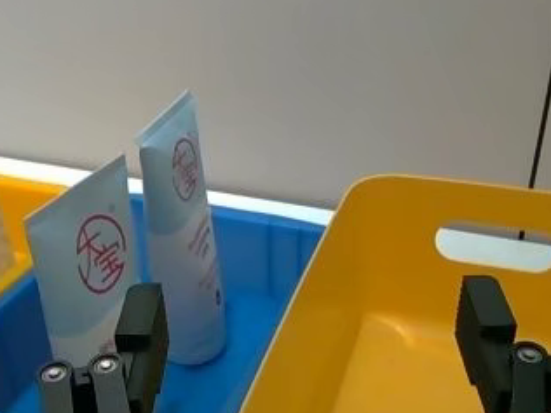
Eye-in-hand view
[request] Give me the range from the camera to the spot at (448, 18).
A) 32.6 centimetres
B) 55.1 centimetres
[reply] B
[request] How far apart are the spot at (25, 300) and the spot at (448, 18) in real space, point to point?
A) 144.4 centimetres
B) 74.4 centimetres
C) 38.3 centimetres
D) 19.8 centimetres
[reply] C
[request] How far off is the spot at (124, 201) from whoever took this picture?
A) 93.4 centimetres
B) 56.8 centimetres
C) 34.6 centimetres
[reply] C
[request] whether the spot at (168, 297) is farther from the viewer than the spot at (232, 135)
A) Yes
B) No
[reply] B
[request] Any idea how far the spot at (232, 135) is from the spot at (124, 201)?
A) 62.2 centimetres
B) 33.3 centimetres
C) 17.8 centimetres
[reply] B
